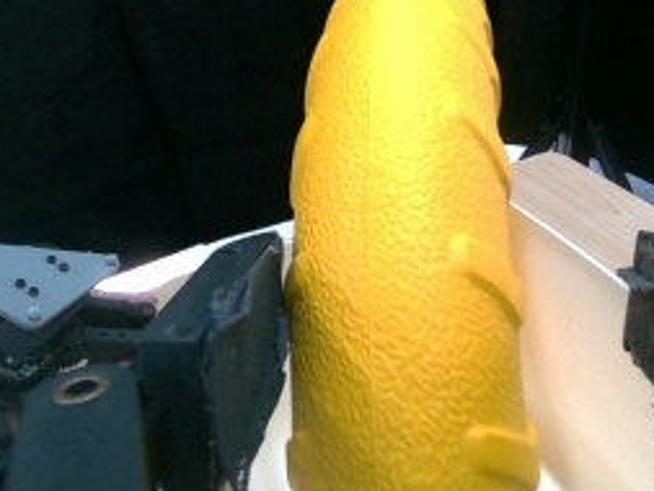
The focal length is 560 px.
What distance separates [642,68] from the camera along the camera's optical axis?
4.016 feet

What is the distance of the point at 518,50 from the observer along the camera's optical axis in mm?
1400

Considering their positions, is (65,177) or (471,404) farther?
(65,177)

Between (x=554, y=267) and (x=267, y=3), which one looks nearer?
(x=554, y=267)

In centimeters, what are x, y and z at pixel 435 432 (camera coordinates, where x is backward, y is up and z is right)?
(-8.4, -2.8, 1.7)

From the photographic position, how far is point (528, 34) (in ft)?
4.519

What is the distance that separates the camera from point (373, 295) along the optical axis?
92 millimetres

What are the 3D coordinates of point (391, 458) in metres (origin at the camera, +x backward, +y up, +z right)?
(-0.084, -0.032, 0.010)

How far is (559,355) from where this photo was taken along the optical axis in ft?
1.036

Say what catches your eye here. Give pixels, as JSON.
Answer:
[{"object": "ring", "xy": [404, 249]}]

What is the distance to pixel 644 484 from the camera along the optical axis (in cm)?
27.6

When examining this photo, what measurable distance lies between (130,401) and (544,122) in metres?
1.651

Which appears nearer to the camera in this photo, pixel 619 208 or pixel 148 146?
pixel 619 208

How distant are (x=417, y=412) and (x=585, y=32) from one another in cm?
143.4

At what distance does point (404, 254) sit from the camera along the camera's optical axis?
9.3 centimetres

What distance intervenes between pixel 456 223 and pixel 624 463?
0.266 m

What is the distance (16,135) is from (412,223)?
1.253m

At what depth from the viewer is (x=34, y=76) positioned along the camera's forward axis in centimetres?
113.4
